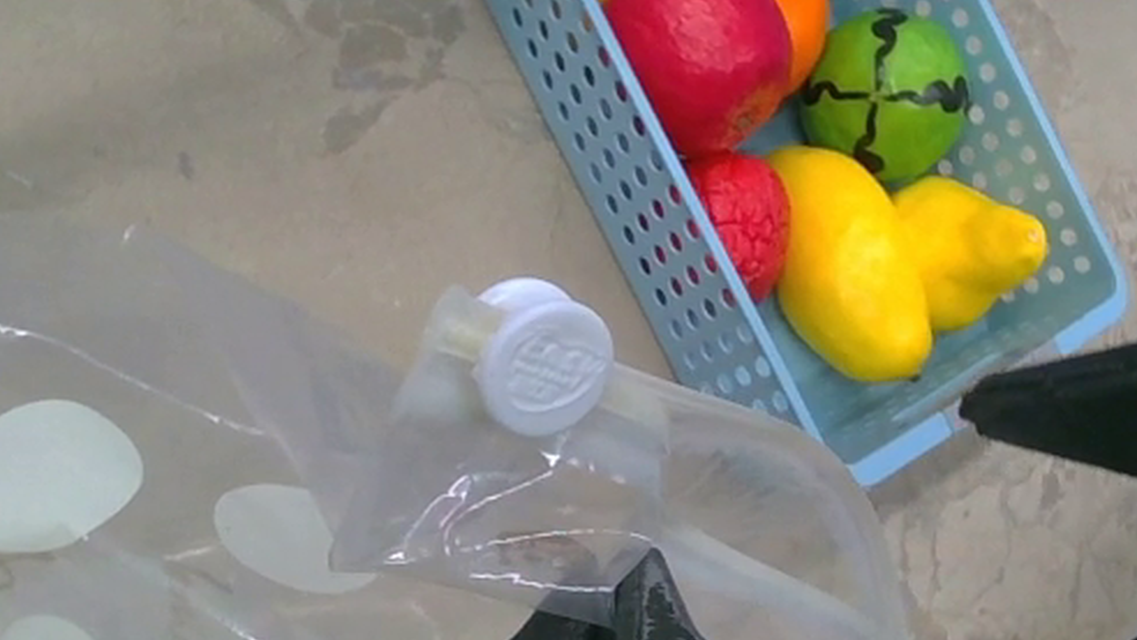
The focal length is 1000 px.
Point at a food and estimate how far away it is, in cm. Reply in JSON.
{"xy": [886, 95], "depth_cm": 44.5}
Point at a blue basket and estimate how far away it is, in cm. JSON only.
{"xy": [736, 354], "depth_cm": 39.4}
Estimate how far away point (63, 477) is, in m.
0.337
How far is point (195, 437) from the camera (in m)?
0.362
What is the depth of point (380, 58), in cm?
41.5
